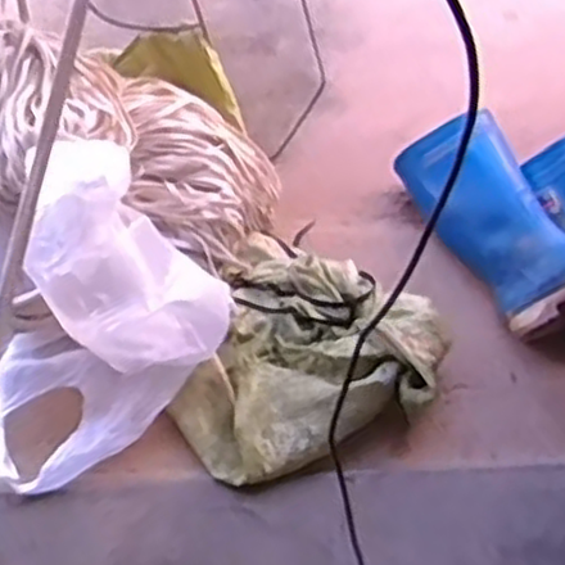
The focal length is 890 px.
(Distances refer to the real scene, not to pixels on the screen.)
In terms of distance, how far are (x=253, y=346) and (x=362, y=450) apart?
177 millimetres

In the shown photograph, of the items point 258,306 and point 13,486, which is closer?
point 13,486

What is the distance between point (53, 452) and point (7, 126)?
1.269 feet

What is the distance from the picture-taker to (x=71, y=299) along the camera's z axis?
95.6cm

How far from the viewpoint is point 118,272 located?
3.184 ft

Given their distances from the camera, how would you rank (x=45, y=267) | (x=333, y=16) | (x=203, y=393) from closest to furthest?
(x=45, y=267)
(x=203, y=393)
(x=333, y=16)

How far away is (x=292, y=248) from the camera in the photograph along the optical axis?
121.2 cm

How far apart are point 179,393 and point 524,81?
32.88 inches

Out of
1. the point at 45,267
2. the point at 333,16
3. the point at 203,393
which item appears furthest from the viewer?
the point at 333,16

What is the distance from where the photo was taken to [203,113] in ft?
3.845

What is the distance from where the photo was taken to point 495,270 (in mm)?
1181

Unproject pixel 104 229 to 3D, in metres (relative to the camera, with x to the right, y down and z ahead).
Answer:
(-0.196, -0.059, 0.960)

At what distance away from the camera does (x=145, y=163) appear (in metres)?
1.120

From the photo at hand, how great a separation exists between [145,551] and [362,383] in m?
0.308

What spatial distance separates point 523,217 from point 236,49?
0.556 metres

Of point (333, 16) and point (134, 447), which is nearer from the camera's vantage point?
point (134, 447)

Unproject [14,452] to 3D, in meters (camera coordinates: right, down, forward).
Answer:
(-0.306, 0.195, 0.987)

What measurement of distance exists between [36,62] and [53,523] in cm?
54.5

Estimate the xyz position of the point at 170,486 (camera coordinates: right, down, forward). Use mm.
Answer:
(-129, 231, 1003)

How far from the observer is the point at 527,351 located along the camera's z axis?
3.783 feet

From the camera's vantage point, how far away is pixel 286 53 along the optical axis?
4.902 feet

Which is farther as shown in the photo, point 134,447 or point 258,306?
point 258,306

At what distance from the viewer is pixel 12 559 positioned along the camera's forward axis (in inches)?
36.62
